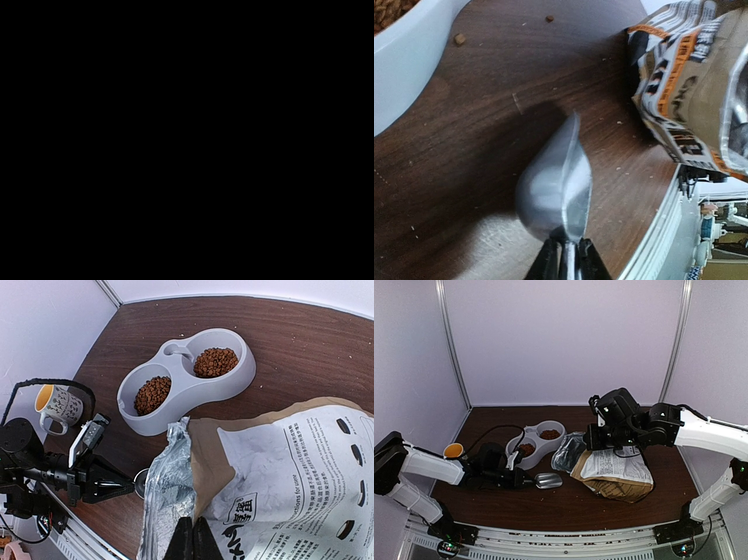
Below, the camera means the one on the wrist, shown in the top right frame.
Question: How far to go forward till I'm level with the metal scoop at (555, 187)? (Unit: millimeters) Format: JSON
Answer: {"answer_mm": 14}

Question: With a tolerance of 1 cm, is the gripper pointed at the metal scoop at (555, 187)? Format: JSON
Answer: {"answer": false}

